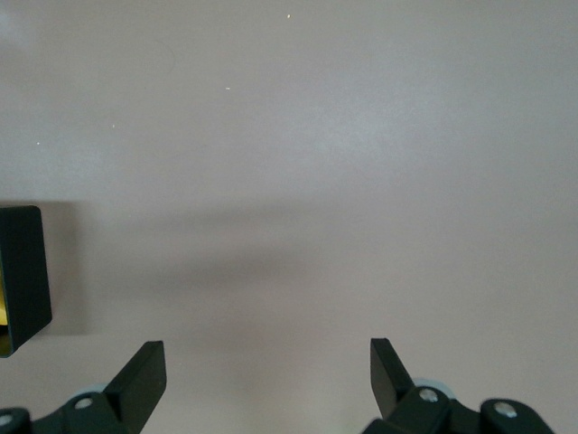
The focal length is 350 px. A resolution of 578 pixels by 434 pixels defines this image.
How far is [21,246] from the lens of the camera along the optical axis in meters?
0.571

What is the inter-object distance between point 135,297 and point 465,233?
59.7 cm

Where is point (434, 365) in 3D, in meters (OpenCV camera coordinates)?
(0.262, 0.269, 0.635)

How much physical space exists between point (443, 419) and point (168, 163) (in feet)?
1.905

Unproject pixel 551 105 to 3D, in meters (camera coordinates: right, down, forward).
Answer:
(0.416, -0.181, 0.554)

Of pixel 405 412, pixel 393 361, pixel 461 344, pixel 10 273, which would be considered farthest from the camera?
pixel 461 344

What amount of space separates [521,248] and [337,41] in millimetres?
464

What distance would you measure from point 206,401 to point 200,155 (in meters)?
0.465

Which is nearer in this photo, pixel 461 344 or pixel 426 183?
pixel 426 183

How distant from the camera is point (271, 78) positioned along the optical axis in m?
0.567

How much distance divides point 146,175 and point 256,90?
23.7 cm

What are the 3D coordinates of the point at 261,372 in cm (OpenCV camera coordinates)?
(-5.6, 28.7, 65.2)

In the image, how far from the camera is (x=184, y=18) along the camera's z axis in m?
0.558

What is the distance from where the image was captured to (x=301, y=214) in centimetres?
60.1

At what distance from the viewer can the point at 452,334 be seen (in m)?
0.624

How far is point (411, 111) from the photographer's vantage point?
56.5 centimetres

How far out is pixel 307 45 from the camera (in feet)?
1.825

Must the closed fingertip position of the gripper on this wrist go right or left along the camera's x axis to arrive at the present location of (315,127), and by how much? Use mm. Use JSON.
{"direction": "right", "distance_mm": 51}

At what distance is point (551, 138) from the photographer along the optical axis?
22.12 inches

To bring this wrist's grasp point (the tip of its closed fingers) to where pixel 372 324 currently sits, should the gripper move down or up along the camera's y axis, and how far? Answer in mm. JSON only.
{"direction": "down", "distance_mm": 130}

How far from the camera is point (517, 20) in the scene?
53.6cm

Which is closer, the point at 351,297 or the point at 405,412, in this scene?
the point at 405,412

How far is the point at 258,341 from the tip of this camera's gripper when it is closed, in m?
0.509

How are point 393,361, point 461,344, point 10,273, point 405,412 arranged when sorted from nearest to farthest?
point 405,412
point 393,361
point 10,273
point 461,344

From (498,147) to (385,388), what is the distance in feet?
1.858

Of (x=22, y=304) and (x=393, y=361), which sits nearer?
(x=393, y=361)

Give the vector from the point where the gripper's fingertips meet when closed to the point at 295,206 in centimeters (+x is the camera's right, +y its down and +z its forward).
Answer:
(1.8, -8.0, 43.5)
